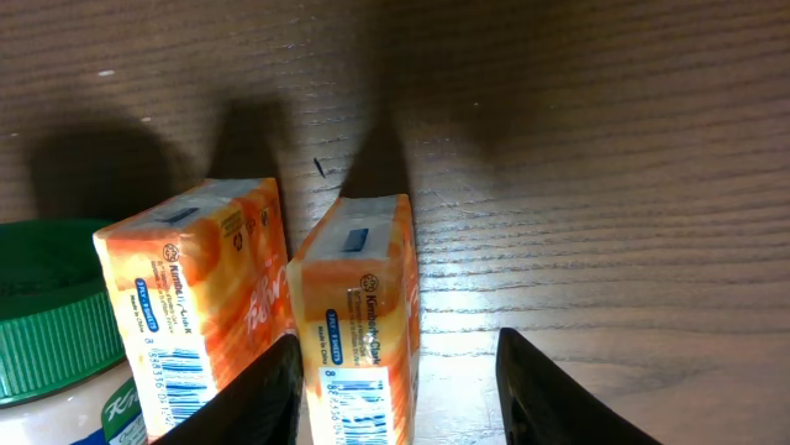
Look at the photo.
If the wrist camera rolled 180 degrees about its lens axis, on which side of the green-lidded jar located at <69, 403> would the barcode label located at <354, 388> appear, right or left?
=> left
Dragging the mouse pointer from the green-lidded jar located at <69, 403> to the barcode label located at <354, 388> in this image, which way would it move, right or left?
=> right
